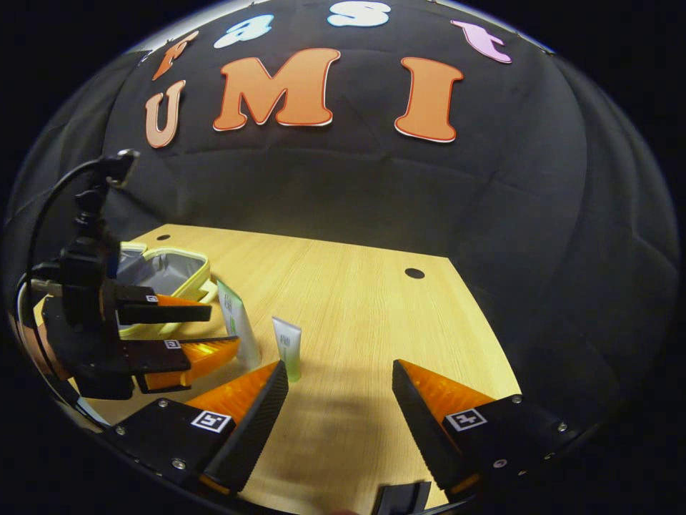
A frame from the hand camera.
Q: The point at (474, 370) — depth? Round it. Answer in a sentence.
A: I'd estimate 30 centimeters.
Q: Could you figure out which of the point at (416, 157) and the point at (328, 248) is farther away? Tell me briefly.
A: Looks like the point at (328, 248).
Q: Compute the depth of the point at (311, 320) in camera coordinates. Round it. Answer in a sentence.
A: It's roughly 39 centimeters from the lens.
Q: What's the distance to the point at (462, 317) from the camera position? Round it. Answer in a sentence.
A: I'd estimate 43 centimeters.
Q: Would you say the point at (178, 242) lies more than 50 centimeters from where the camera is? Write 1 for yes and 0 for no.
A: 1
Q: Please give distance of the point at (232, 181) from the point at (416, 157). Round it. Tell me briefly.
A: About 53 centimeters.
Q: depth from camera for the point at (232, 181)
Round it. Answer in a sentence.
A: It's about 63 centimeters away.
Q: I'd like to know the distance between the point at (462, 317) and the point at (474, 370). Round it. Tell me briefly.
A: Somewhere around 15 centimeters.
